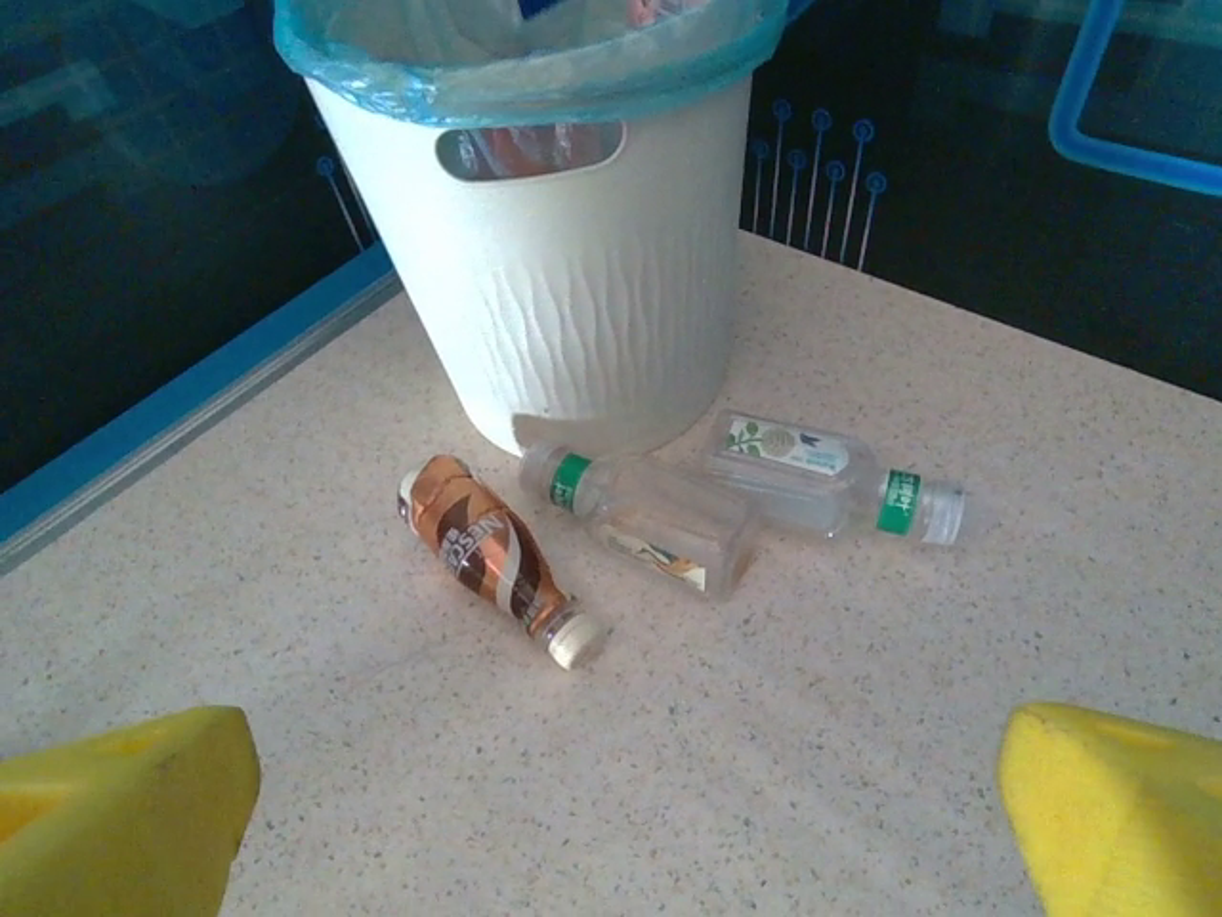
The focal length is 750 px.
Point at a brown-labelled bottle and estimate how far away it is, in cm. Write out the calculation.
Position in the image: (493, 554)
Endpoints: (413, 474), (591, 652)
Size in pixels = √((591 − 413)² + (652 − 474)²) = 252 px
True size ≈ 16.1 cm
Distance = focal length × true size ÷ size in pixels = 750 × 16.1 ÷ 252 = 47.9 cm
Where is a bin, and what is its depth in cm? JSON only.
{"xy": [573, 306], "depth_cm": 43.0}
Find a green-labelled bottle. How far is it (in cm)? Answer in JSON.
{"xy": [831, 478], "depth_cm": 46.0}
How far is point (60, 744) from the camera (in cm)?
46.5
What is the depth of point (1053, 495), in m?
0.50
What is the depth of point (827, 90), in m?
0.58
